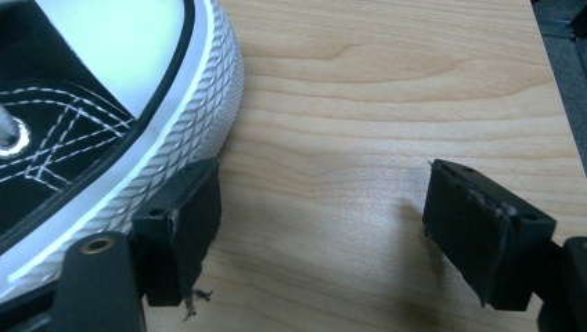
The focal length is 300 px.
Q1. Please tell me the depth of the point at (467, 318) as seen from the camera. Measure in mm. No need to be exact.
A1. 90 millimetres

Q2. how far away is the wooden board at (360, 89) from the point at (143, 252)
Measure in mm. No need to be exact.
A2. 108 millimetres

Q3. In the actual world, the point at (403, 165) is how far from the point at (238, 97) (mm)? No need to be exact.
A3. 67 millimetres

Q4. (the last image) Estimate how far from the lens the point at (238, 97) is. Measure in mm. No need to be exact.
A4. 111 millimetres

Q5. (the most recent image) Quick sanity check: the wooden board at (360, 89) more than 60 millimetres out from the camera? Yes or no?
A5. yes

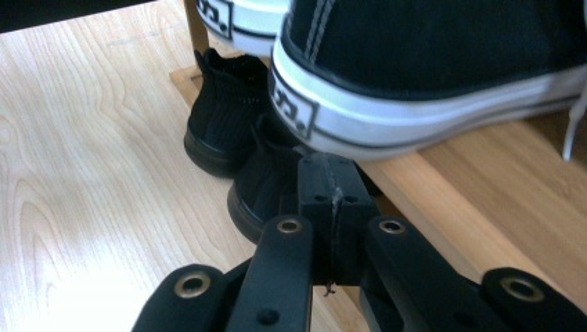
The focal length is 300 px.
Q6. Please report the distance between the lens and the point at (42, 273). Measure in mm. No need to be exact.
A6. 252 millimetres

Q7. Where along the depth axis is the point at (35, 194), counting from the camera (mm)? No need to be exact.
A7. 289 millimetres

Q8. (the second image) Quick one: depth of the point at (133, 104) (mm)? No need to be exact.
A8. 363 millimetres

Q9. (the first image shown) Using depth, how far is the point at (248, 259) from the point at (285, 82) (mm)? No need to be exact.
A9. 79 millimetres

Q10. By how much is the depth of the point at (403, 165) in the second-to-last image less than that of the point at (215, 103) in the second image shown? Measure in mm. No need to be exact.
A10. 139 millimetres

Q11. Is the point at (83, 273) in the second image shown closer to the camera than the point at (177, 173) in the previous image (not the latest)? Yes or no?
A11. no

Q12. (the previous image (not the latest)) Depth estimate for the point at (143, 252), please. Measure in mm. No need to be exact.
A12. 60 millimetres

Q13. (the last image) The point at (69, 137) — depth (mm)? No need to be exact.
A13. 328 millimetres

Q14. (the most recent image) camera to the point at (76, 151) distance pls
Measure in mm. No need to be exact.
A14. 319 millimetres

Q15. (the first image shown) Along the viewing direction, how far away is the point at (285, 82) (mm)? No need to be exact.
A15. 136 millimetres

